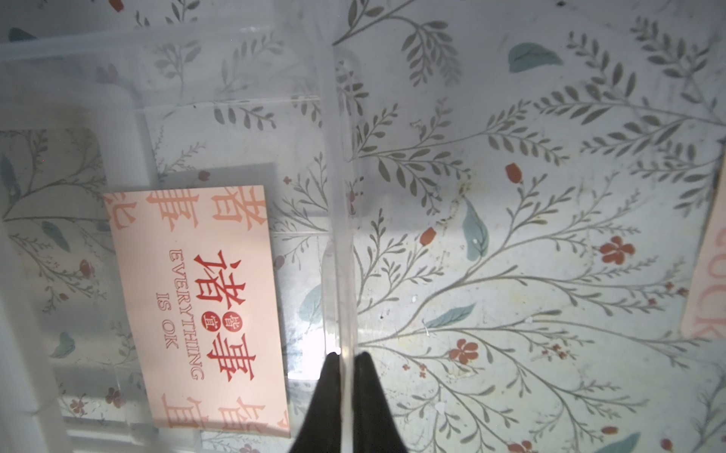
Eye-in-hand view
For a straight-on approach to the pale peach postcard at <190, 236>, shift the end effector nine centimetres left and one centimetre up.
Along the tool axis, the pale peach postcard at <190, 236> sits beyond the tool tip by six centimetres.
